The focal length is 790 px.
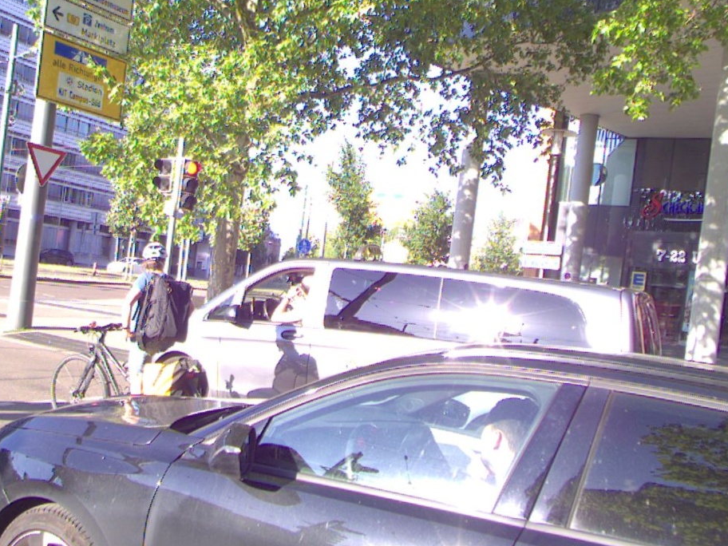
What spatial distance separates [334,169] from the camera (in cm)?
3873

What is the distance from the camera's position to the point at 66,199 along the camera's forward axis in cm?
7486

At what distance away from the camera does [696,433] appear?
2110 millimetres

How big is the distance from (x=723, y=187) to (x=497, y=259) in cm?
3153

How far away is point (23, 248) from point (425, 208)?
44288 millimetres

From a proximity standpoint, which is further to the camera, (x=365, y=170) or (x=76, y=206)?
(x=76, y=206)

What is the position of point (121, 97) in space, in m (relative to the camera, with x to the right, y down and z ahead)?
(-4.89, -3.40, 15.48)

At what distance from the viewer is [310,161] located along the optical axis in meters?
15.9

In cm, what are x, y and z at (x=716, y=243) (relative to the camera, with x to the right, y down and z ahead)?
(1009, -79, 2410)

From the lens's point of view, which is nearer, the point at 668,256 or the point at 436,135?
the point at 436,135

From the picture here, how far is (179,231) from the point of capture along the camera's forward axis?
50.6ft

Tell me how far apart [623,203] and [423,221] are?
1053 centimetres

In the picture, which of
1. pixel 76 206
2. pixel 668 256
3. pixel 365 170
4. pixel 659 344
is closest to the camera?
pixel 659 344

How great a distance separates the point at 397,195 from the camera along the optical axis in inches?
1971

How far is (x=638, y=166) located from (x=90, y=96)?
31.2m

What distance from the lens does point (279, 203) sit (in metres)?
14.8

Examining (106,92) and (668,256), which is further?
(668,256)

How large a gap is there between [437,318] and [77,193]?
76.5 m

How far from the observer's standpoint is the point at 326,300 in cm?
747

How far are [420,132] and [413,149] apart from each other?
1.40 ft

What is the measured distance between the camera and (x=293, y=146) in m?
16.1

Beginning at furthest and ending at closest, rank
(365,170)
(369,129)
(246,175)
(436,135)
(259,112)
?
(365,170) > (369,129) > (436,135) > (259,112) > (246,175)

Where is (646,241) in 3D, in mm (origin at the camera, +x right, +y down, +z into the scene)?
(12363, -1341, 36466)
